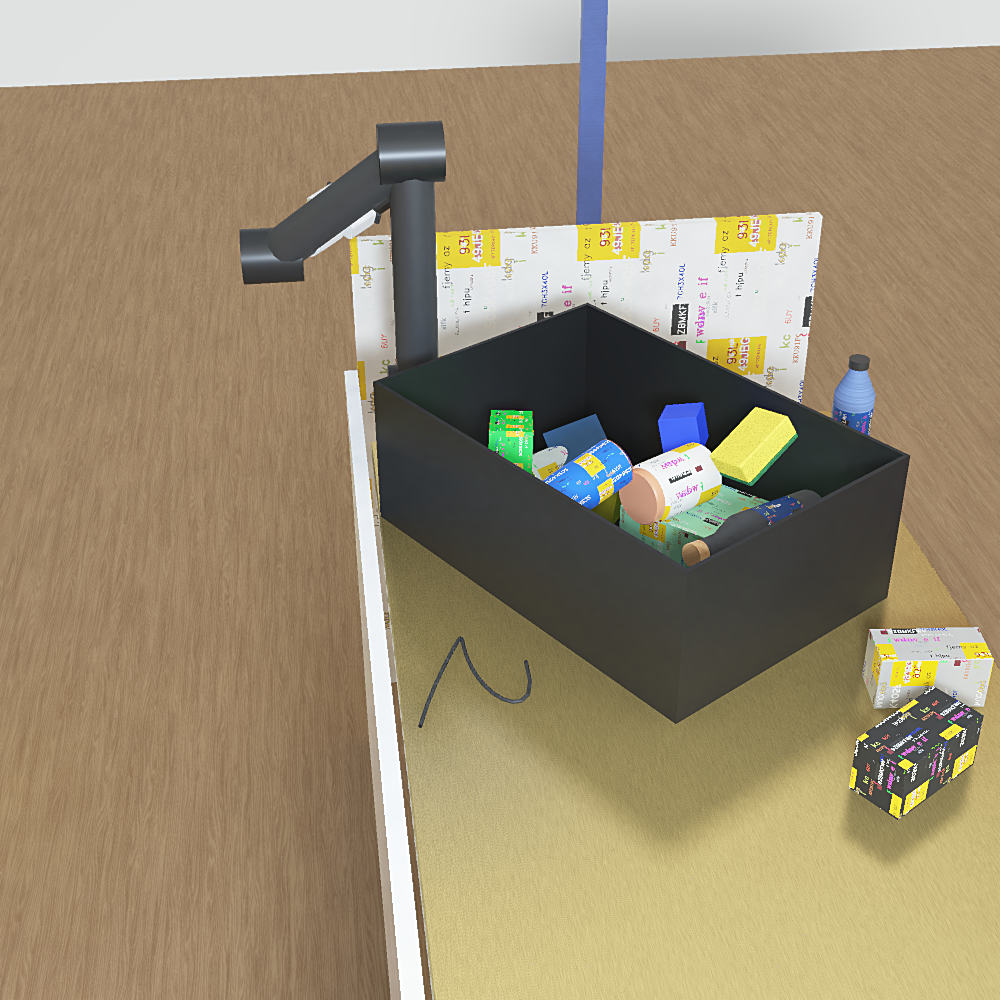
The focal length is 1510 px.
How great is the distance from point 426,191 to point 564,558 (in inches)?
21.97

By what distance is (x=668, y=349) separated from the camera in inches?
85.53

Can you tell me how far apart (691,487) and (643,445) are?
1.076 ft

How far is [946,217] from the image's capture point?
4.827 meters

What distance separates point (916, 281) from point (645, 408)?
7.939ft

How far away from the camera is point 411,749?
1761 mm

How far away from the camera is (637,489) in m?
1.967

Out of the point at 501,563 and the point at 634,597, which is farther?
the point at 501,563

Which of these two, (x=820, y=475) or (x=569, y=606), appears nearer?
(x=569, y=606)

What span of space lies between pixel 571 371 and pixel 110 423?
1.750m

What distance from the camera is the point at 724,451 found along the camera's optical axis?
1.972 meters

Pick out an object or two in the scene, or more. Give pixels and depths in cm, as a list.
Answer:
- block (682,425): 203.8 cm
- can (594,474): 191.5 cm

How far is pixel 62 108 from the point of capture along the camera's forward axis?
5.826m

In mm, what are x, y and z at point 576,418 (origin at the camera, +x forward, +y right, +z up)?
(2373, 120, 128)

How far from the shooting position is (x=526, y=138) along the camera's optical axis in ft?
18.046

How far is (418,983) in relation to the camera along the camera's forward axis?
132.1cm

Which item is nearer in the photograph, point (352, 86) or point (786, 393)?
point (786, 393)

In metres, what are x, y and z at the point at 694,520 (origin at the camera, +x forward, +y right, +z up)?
(2.010, 0.259, -0.027)
